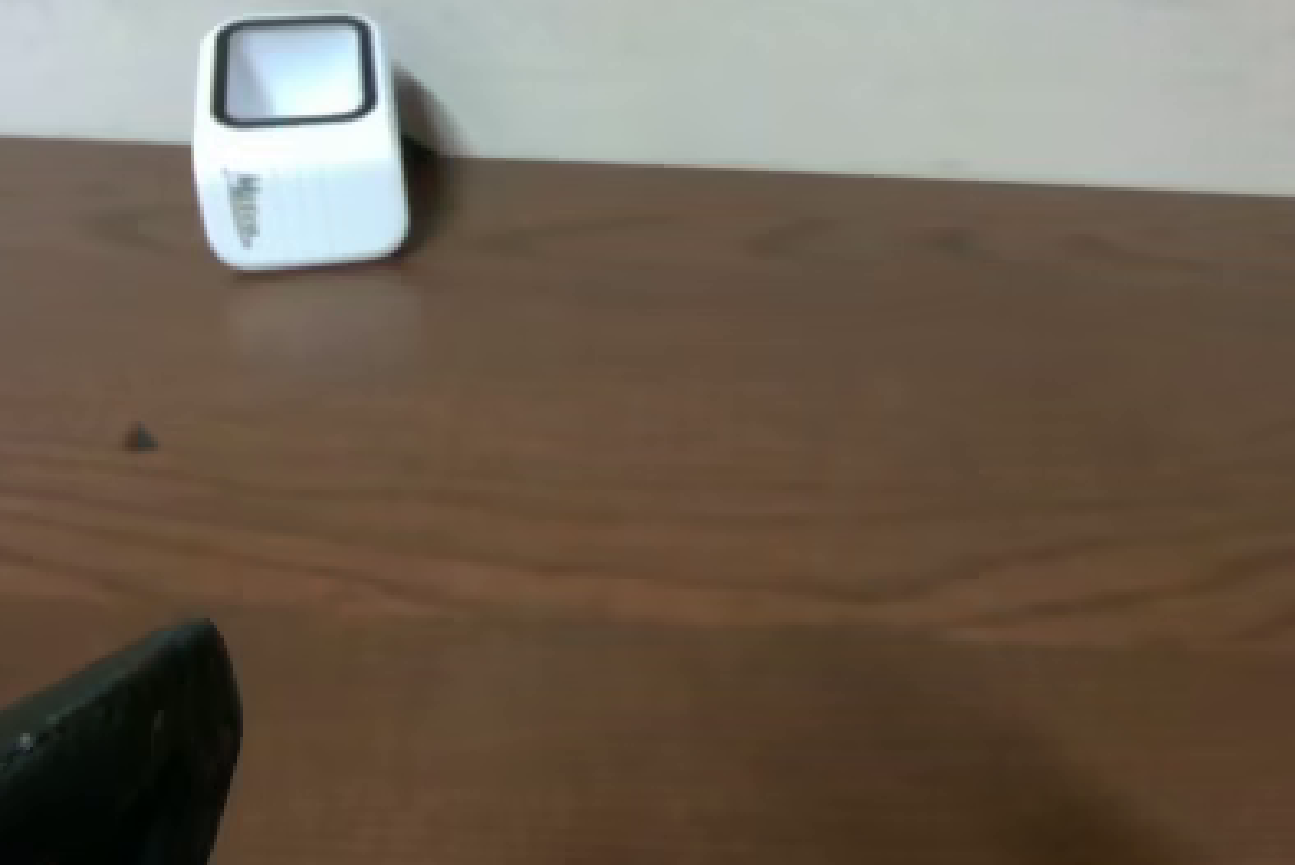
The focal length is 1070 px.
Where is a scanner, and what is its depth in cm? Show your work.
Pixel: (300, 139)
Edge pixels: (193, 149), (403, 134)
Size in pixels = √((403 - 193)² + (149 - 134)²) = 211 px
Real size ≈ 8.7 cm
Depth = focal length · real size / size in pixels = 1070 · 8.7 / 211 = 44.1 cm
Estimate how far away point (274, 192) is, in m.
0.463
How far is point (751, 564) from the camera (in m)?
0.344
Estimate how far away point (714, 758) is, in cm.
28.2
